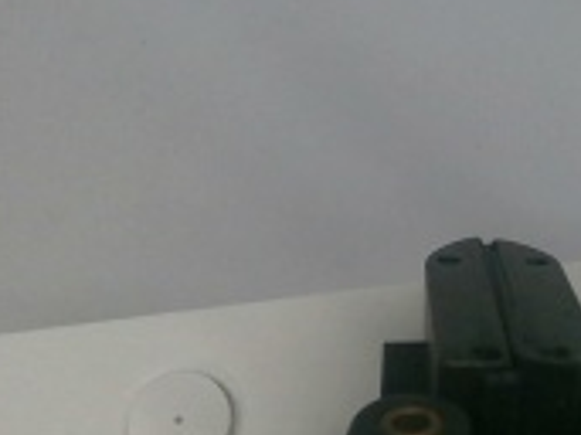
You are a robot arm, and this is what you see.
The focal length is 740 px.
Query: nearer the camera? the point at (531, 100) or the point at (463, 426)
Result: The point at (463, 426).
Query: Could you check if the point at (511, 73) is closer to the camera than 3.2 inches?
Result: No.
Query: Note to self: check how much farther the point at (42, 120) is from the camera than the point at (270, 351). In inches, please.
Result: 2.2 inches.
